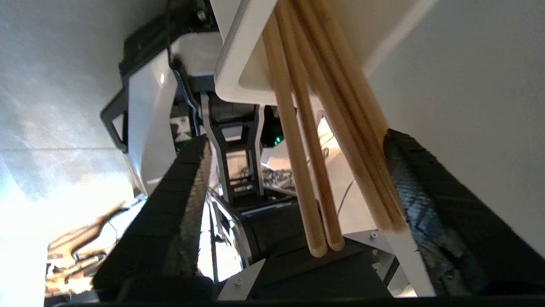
Could you estimate how far the spot at pixel (380,170) is from the camera in cm? Return JSON.
Answer: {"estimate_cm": 13.5}
the camera and the spot at pixel (23,23) more than 90 cm apart? Return JSON.
Answer: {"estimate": false}
Please tell me the depth of the spot at pixel (265,71) as seen from the camera. Measure in cm. Return JSON.
Answer: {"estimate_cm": 12.8}
Find the distance between the spot at pixel (367,128) and the camera. Measure in cm. Return JSON.
Answer: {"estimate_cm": 13.5}
How far off is the spot at pixel (145,90) from whoever took this picture in cm? Return JSON.
Answer: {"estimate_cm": 55.4}
Work out how far the spot at pixel (23,23) is from the spot at pixel (145,90). Measure in cm. Return JSON.
Answer: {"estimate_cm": 32.8}
I'm trying to figure out if the spot at pixel (250,97) or the spot at pixel (295,228) is closer to the camera. Which? Return JSON.
Answer: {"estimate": "spot at pixel (250,97)"}
